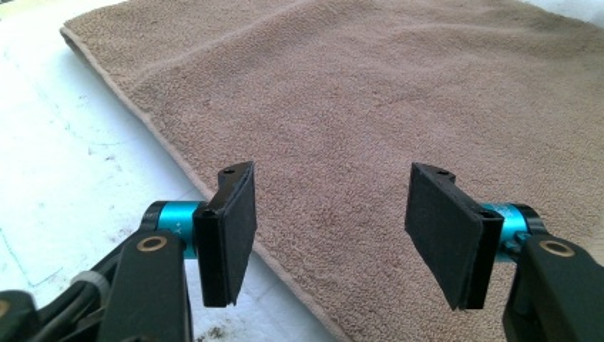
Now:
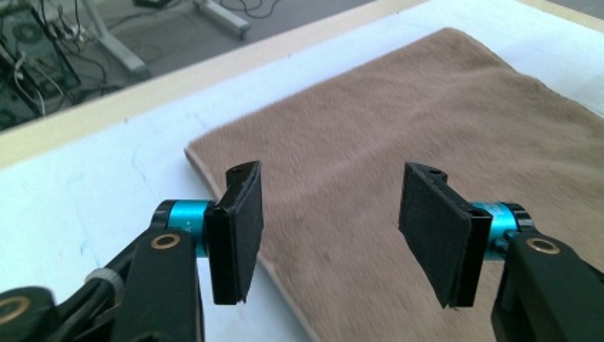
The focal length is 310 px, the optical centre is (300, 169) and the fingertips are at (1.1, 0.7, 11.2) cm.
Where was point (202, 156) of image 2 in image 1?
[89, 42]
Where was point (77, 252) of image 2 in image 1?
out of view
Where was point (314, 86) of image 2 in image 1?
out of view
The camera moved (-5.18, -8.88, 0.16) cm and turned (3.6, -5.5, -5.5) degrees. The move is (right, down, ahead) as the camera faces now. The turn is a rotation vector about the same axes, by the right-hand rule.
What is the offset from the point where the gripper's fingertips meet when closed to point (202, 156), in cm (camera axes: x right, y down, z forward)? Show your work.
Same point in image 1: (89, 42)
Lens distortion: small
Corrected for the turn = (89, 42) rotated by (-3.6, 5.5, 5.5) degrees = (145, 54)
Disparity in y = 54 - 156 = -102 px
Pixels from centre = 54 - 169 = -115 px
Depth = (focal length * move down - pixels from centre * move ahead) / disparity = (310 * (-8.88) - (-115) * 0.16) / (-102) = (-2752.8 - (-18.4)) / (-102) = -2734.4 / (-102) = 26.8 cm
Right of the camera = (x - centre x) * depth / focal length = (202 - 300) * 26.8 / 310 = -8.5 cm
Down from the camera = (y - centre y) * depth / focal length = (156 - 169) * 26.8 / 310 = -1.1 cm
From the fingertips = (right, down, depth) - fingertips = (-8.5, -1.1, 26.8) - (1.1, 0.7, 11.2) = (-9.6, -1.8, 15.6) cm
Would the fingertips close on that exact spot? no
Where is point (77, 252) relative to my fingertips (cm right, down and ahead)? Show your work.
Same point in image 1: out of view, so can't triangulate
Depth by eye ≈ 21.5 cm
Right of the camera ≈ -15.7 cm
Down from the camera ≈ 5.8 cm
From the fingertips = (right, down, depth) - fingertips = (-15.7, 5.8, 21.5) - (1.1, 0.7, 11.2) = (-16.8, 5.1, 10.3) cm
Would the fingertips close on that exact spot? no
